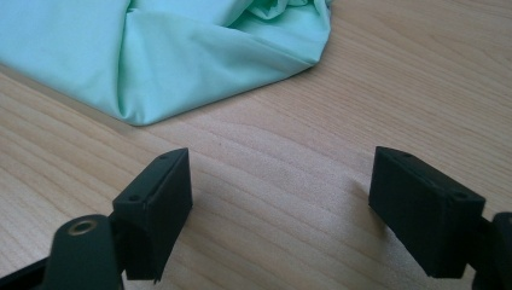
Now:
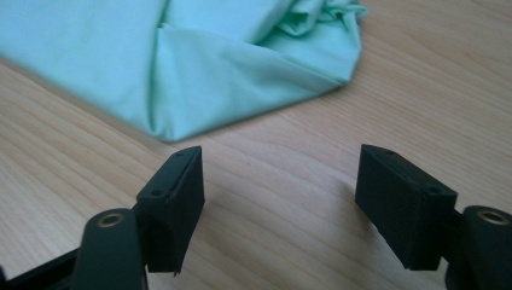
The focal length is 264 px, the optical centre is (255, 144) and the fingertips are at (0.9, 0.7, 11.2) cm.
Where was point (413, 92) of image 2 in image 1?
[381, 72]
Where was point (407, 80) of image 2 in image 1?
[375, 61]
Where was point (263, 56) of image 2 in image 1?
[234, 38]
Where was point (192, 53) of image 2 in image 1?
[162, 38]
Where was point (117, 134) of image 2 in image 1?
[86, 120]
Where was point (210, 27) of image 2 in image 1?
[181, 11]
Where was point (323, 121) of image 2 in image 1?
[293, 101]
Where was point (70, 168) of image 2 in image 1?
[36, 155]
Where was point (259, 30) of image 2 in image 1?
[229, 14]
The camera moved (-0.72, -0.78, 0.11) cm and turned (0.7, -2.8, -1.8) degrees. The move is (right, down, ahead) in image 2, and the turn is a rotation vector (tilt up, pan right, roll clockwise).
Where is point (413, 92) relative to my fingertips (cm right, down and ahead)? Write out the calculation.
In image 1: (381, 72)
Lens distortion: small
Corrected for the turn = (381, 72) rotated by (-0.7, 2.8, 1.8) degrees = (399, 78)
Shift in x = 399 - 413 = -14 px
Pixels from centre = 399 - 255 = 144 px
Depth = (focal length * move right - pixels from centre * move ahead) / shift = (264 * (-0.72) - 144 * 0.11) / (-14) = (-190.08 - 15.84) / (-14) = -205.92 / (-14) = 14.7 cm
Right of the camera = (x - centre x) * depth / focal length = (413 - 255) * 14.7 / 264 = 8.8 cm
Down from the camera = (y - centre y) * depth / focal length = (92 - 144) * 14.7 / 264 = -2.9 cm
Offset = (right, down, depth) - fingertips = (8.8, -2.9, 14.7) - (0.9, 0.7, 11.2) = (7.9, -3.6, 3.5) cm
If I closed now, would that point be between the fingertips? no
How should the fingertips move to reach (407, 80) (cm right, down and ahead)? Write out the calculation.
In image 1: (375, 61)
Lens distortion: small
Corrected for the turn = (375, 61) rotated by (-0.7, 2.8, 1.8) degrees = (393, 67)
Shift in x = 393 - 407 = -14 px
Pixels from centre = 393 - 255 = 138 px
Depth = (focal length * move right - pixels from centre * move ahead) / shift = (264 * (-0.72) - 138 * 0.11) / (-14) = (-190.08 - 15.18) / (-14) = -205.26 / (-14) = 14.7 cm
Right of the camera = (x - centre x) * depth / focal length = (407 - 255) * 14.7 / 264 = 8.5 cm
Down from the camera = (y - centre y) * depth / focal length = (80 - 144) * 14.7 / 264 = -3.6 cm
Offset = (right, down, depth) - fingertips = (8.5, -3.6, 14.7) - (0.9, 0.7, 11.2) = (7.6, -4.3, 3.5) cm
If I closed now, would that point be between the fingertips? no
